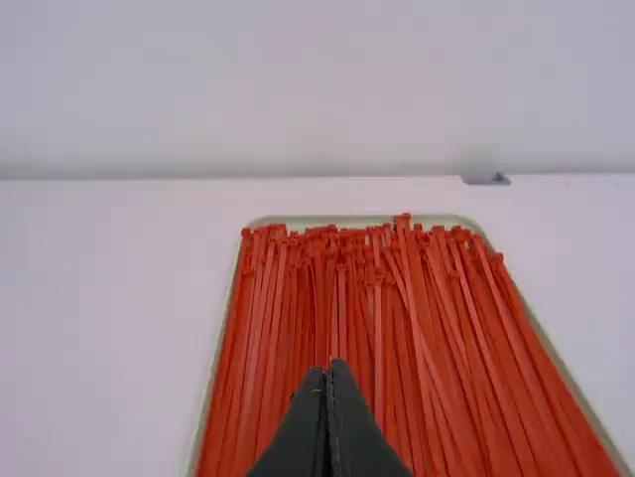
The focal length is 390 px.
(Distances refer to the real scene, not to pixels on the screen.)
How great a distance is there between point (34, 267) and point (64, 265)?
0.029 meters

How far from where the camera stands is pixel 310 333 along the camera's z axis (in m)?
0.310

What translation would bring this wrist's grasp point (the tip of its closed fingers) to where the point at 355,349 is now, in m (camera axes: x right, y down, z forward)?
(0.022, 0.048, 0.203)

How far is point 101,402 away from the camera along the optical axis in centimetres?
26.5

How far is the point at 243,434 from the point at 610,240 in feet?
1.430

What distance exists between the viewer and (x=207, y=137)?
0.533 m

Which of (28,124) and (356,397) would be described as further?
(28,124)

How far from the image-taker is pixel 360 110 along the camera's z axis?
1.718ft

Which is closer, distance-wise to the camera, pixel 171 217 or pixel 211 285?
pixel 211 285

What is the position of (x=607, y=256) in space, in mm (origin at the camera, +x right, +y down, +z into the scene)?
(300, 15, 408)

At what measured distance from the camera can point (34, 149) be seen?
1.740ft

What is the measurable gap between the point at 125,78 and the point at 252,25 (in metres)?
0.175

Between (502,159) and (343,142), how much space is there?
0.240m

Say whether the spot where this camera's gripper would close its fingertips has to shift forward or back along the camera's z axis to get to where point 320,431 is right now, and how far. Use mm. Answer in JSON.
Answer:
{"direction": "back", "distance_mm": 29}

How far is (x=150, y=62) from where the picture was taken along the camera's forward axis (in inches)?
18.72

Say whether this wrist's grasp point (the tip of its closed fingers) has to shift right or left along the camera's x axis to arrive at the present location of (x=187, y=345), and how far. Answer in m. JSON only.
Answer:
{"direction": "left", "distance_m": 0.111}

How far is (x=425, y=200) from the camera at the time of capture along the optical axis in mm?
501

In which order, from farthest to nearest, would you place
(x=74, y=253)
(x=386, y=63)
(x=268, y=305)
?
(x=386, y=63), (x=74, y=253), (x=268, y=305)

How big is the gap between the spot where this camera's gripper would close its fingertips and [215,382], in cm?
20.9

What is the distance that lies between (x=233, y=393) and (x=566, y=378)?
0.791ft

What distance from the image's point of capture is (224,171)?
1.845ft

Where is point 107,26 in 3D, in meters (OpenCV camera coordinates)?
(-0.257, -0.254, 0.451)

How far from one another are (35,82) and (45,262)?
0.837 feet

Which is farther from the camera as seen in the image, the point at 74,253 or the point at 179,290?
the point at 74,253

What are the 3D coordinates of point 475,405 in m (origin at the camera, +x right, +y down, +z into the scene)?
(0.102, 0.111, 0.261)

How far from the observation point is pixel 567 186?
1.767 feet

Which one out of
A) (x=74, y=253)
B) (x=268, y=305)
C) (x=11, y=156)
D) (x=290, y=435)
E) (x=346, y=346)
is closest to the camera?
(x=290, y=435)
